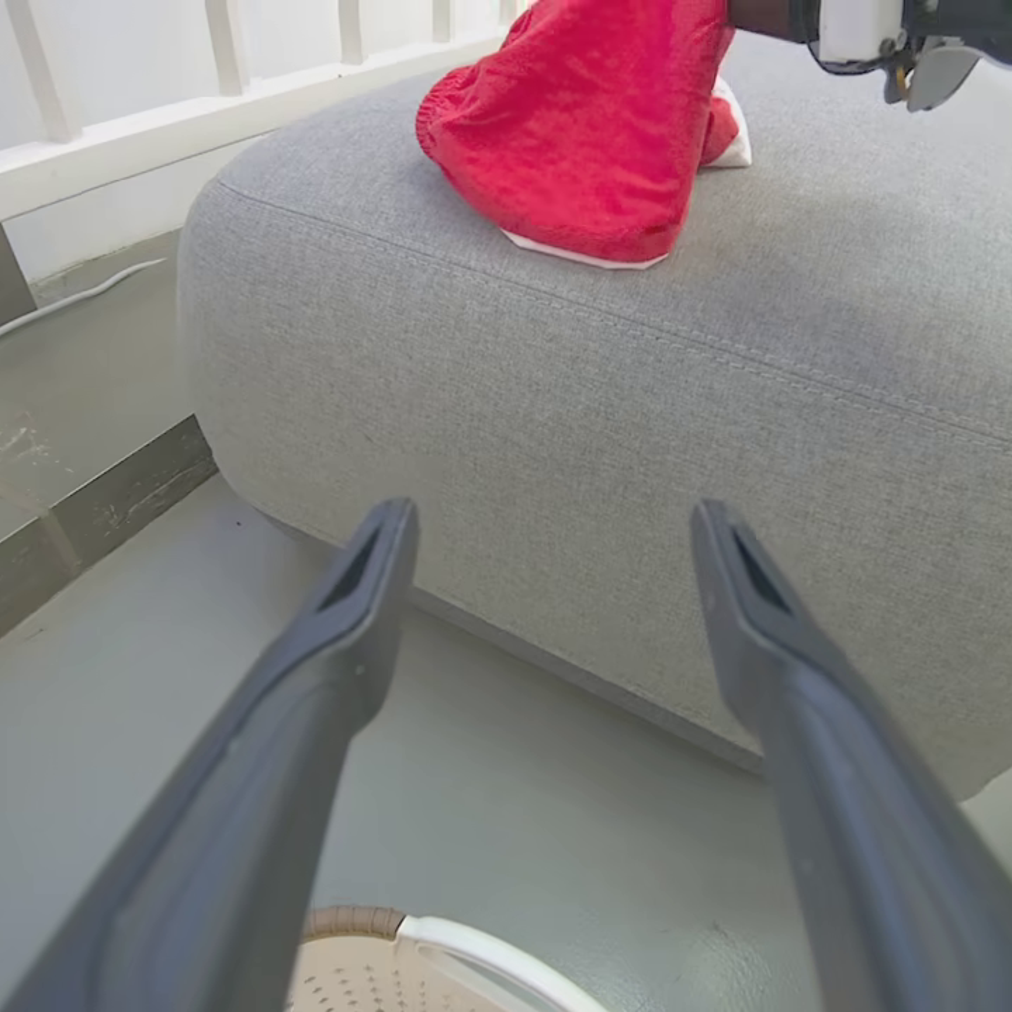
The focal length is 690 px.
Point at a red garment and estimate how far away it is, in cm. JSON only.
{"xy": [571, 131], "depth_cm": 30.4}
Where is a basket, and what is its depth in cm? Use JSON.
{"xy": [384, 960], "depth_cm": 27.4}
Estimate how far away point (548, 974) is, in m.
0.245
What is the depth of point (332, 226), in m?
0.345
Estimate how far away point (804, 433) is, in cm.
27.8
